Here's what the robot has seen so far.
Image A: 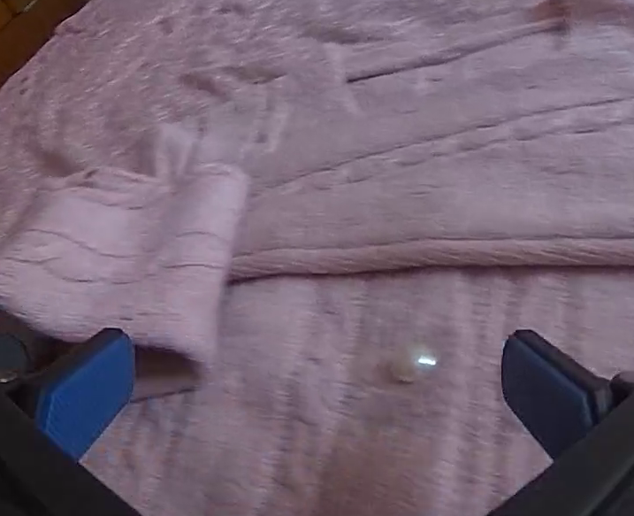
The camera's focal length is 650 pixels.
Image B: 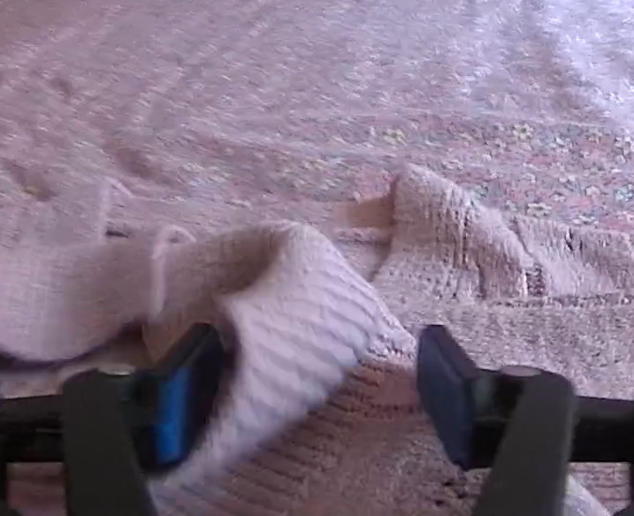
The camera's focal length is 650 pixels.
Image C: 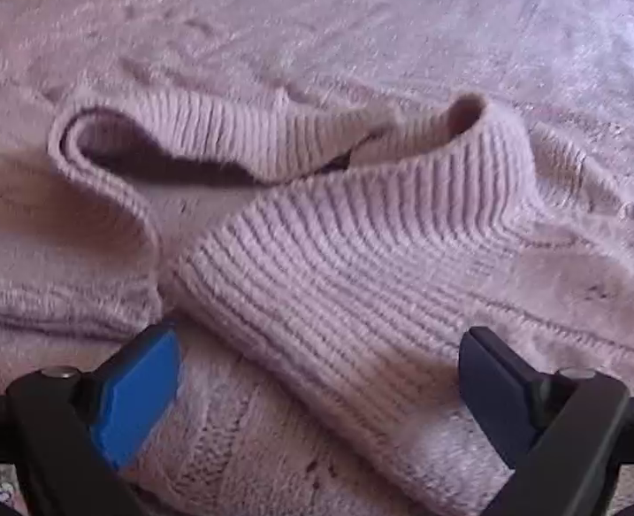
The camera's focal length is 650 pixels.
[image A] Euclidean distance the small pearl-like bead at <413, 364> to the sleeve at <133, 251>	5.6 inches.
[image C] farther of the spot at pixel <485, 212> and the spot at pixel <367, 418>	The spot at pixel <485, 212>.
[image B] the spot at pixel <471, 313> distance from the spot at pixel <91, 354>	4.6 inches.
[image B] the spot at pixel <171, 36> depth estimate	25.7 inches.
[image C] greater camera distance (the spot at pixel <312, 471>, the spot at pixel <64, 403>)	The spot at pixel <312, 471>.
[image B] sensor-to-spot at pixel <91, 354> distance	7.0 inches.
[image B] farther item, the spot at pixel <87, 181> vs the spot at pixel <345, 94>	The spot at pixel <345, 94>.
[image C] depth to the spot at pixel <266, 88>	17.7 inches.
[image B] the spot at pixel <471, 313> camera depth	8.2 inches.
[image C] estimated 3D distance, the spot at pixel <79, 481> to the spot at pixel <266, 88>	16.1 inches.
